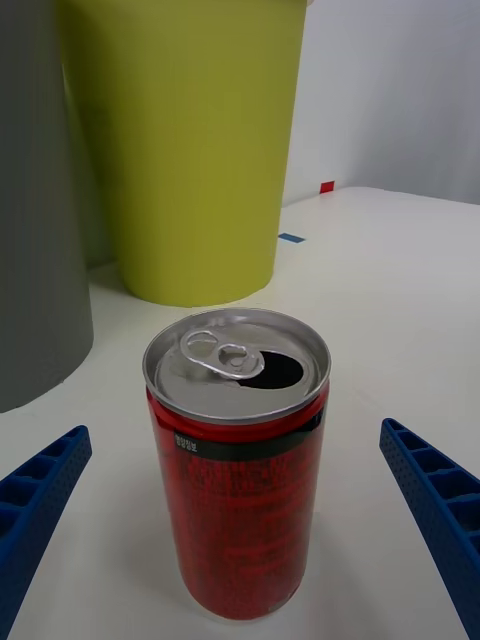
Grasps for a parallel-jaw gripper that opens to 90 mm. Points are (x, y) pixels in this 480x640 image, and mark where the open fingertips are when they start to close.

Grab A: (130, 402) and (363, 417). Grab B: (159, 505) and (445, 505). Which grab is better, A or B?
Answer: A

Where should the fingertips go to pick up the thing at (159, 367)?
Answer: [[122, 434], [359, 424]]

